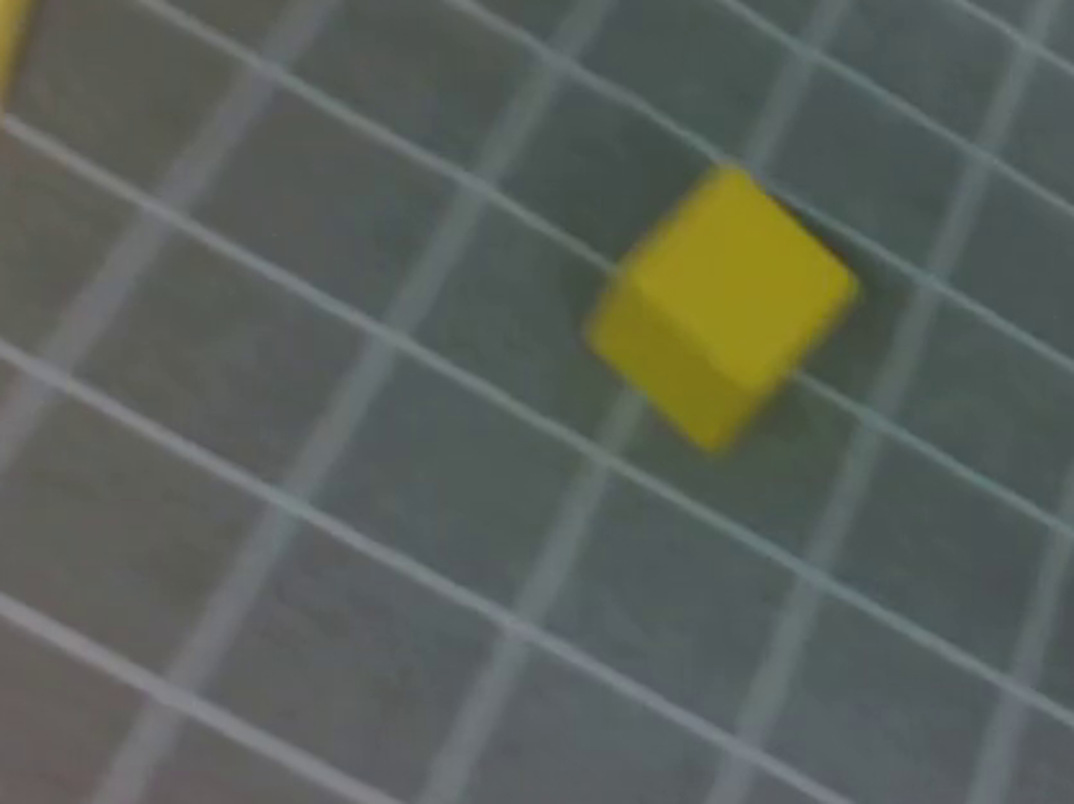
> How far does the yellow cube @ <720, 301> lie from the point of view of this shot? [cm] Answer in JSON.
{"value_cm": 29.5}
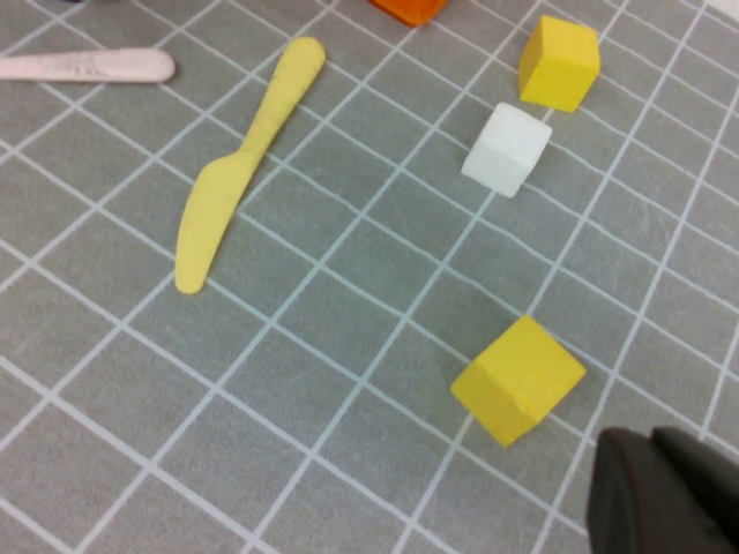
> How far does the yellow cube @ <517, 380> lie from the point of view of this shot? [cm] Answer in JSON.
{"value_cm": 27.9}
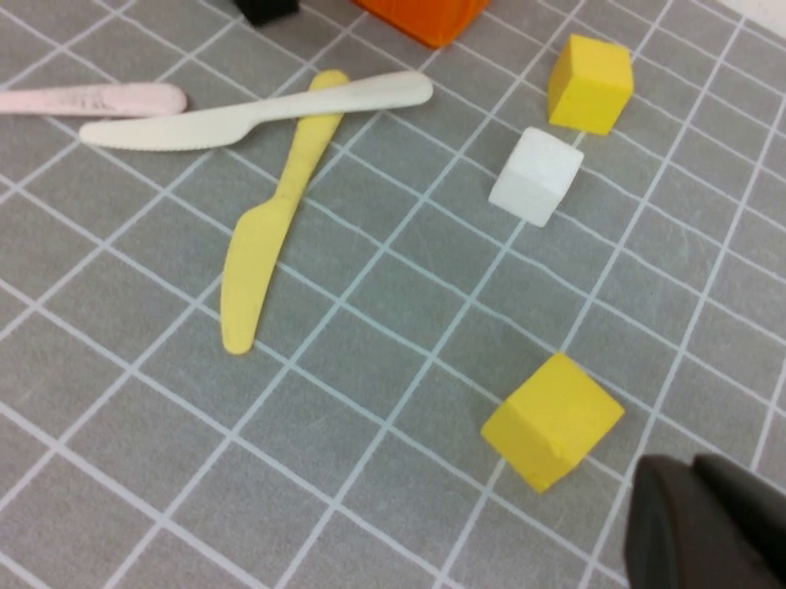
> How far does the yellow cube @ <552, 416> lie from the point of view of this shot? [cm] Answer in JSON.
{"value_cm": 28.1}
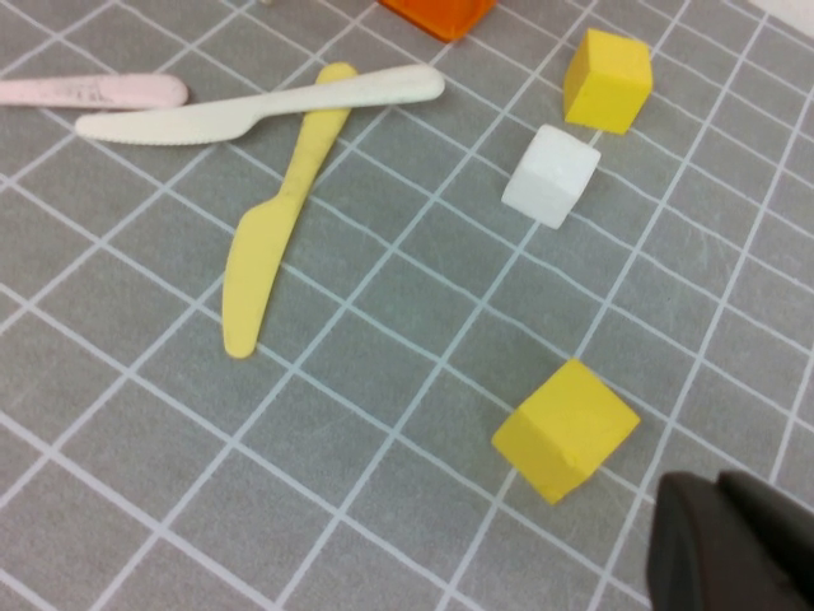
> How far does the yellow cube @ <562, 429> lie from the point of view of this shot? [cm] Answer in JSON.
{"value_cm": 28.0}
